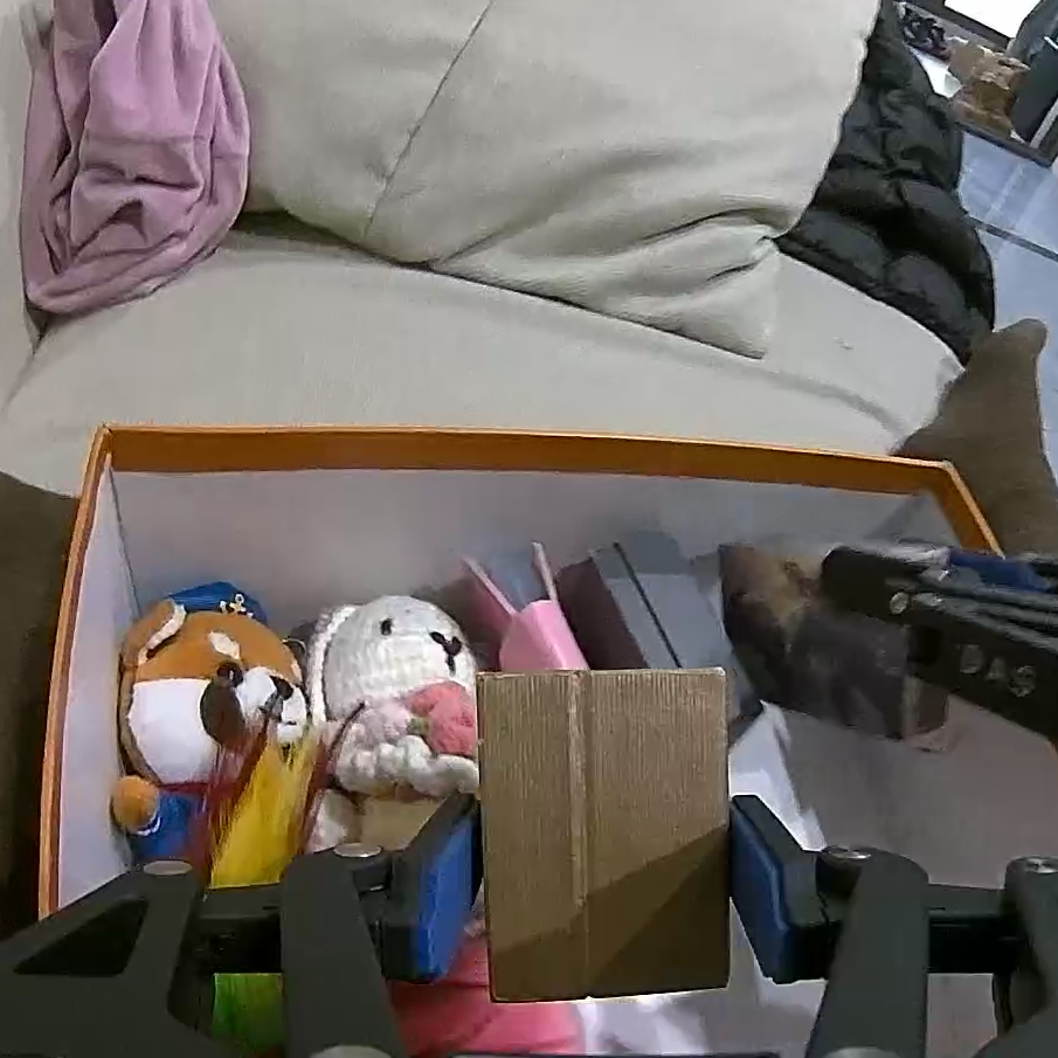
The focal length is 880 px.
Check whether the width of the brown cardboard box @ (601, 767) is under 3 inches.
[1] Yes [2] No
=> 1
